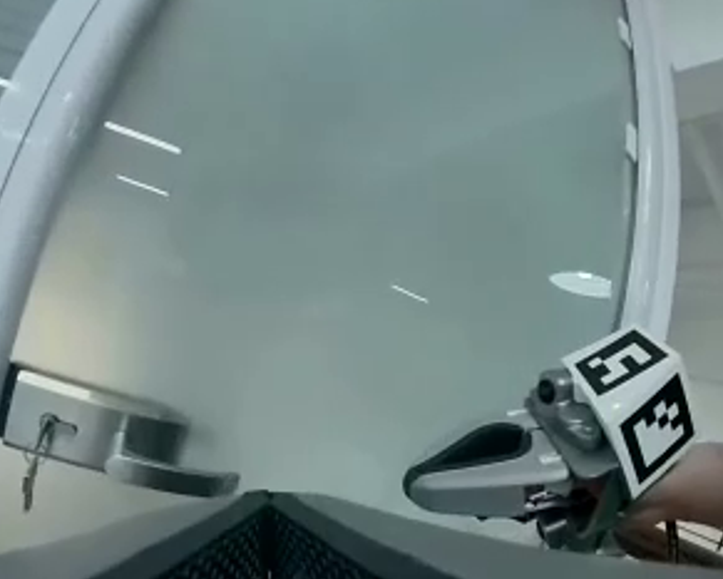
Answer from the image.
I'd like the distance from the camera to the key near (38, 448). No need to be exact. Depth: 9 in.
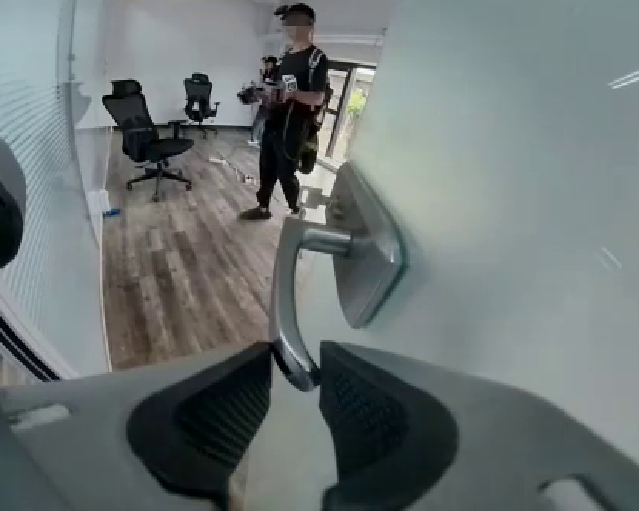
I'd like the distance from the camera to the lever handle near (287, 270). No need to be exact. Depth: 5 in.
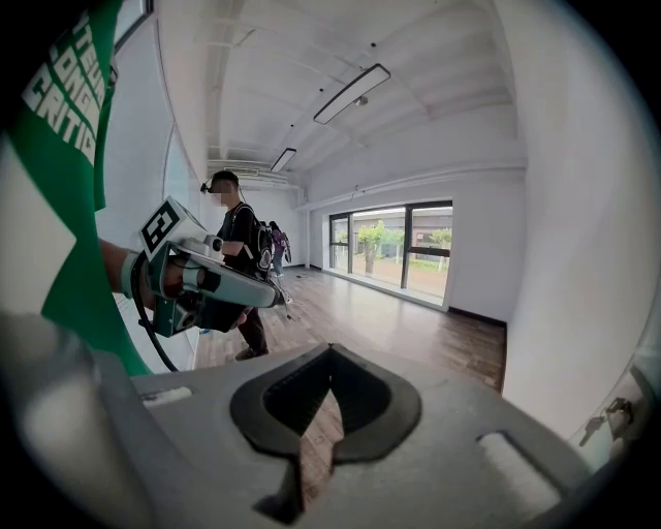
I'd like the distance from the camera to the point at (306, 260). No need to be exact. Depth: 194 in.
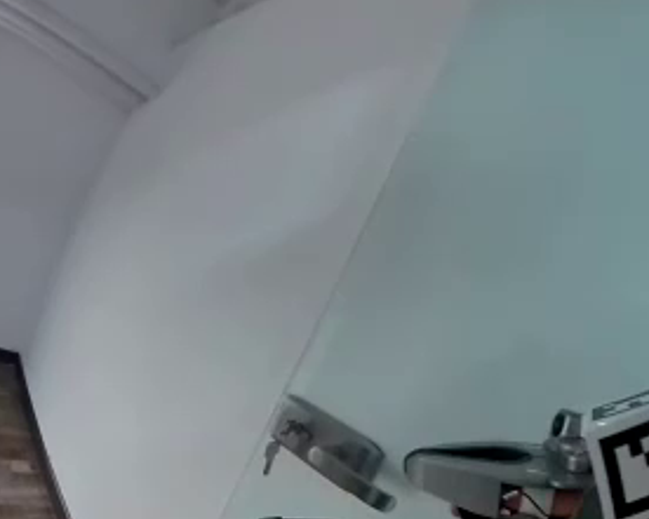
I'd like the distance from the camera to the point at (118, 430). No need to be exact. Depth: 34 in.
